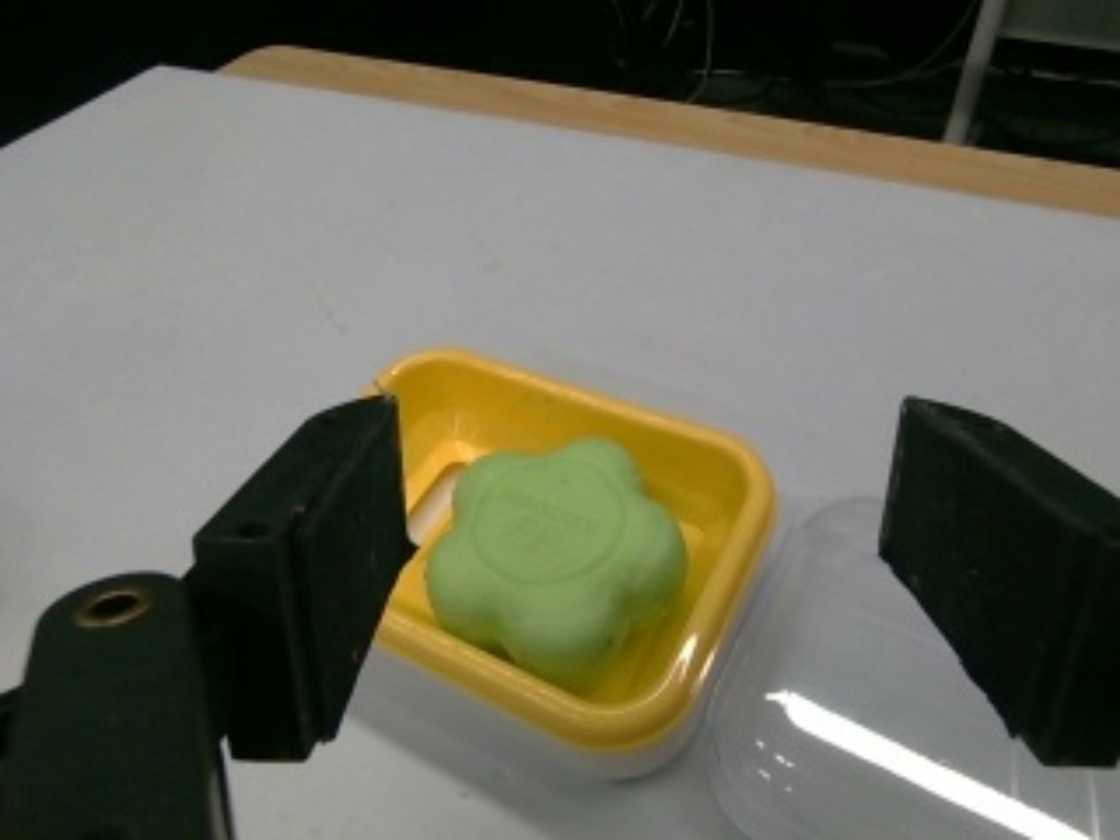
**If you counted objects on each side of the photo's vertical midline, which side's count, left or right, would leave out the lid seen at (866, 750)?
A) right
B) left**
B

**If you convert top-origin pixel y to y-up coordinates using y' = height - y, which has the smaller y', the green flower-shaped soap or the lid?
A) the lid
B) the green flower-shaped soap**
A

**Viewing this image upside down (turned, not mirrored), which side of the green flower-shaped soap is the lid on, left or right?
A) right
B) left**
B

